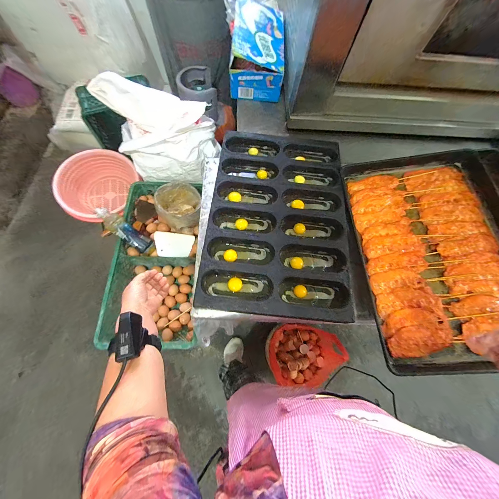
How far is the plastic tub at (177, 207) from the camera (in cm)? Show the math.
Endpoints: (177, 181), (177, 232)
Real size ≈ 20.3 cm
Size in pixels = 232 - 181 = 51 px
Focal length ≈ 210 px
Distance = focal length · real size / size in pixels = 210 · 20.3 / 51 = 83.6 cm
